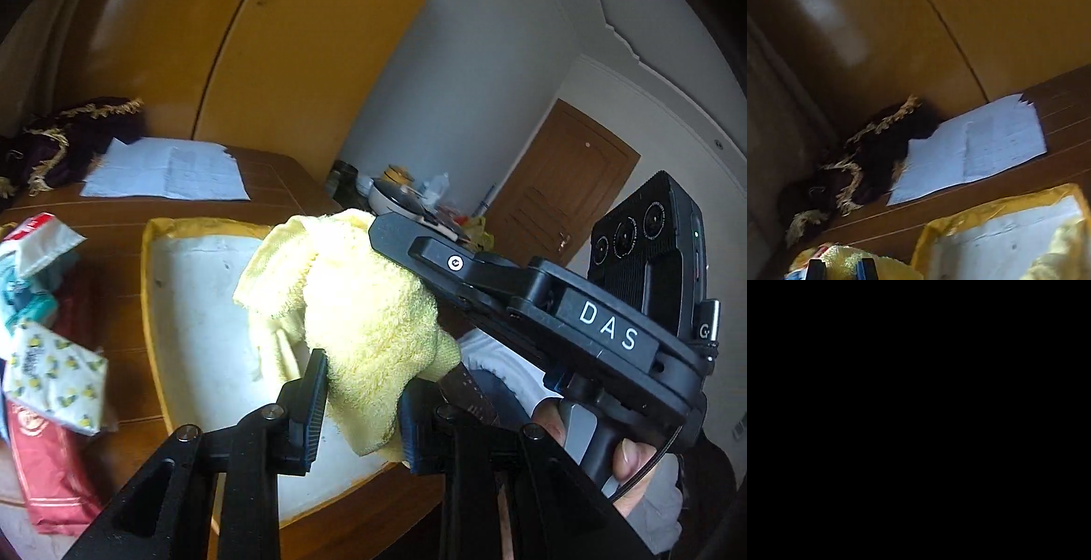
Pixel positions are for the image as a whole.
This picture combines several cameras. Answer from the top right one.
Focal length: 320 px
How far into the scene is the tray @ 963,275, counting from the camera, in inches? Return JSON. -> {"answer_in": 12.9}
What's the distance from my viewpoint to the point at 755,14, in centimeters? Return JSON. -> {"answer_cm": 71.1}
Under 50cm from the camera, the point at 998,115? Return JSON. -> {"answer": false}
